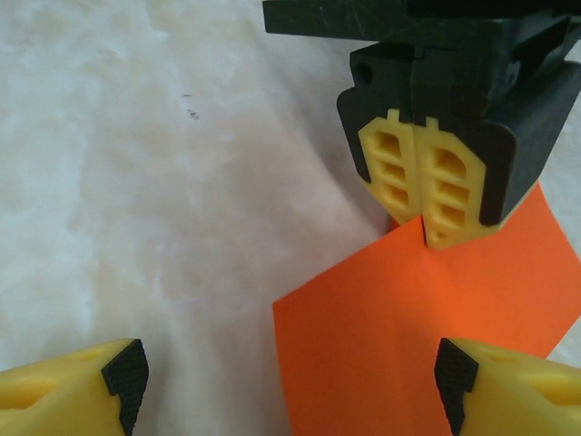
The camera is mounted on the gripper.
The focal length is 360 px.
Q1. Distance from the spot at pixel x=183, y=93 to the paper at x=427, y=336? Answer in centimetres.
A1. About 14 centimetres.

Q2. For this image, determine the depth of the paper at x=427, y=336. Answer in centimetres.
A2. Roughly 13 centimetres.

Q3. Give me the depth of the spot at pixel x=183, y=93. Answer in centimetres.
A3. 16 centimetres, roughly.

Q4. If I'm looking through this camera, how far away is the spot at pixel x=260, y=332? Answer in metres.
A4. Somewhere near 0.13 metres.

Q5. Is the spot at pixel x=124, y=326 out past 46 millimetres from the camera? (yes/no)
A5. Yes

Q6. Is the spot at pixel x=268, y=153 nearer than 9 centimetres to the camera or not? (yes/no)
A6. No

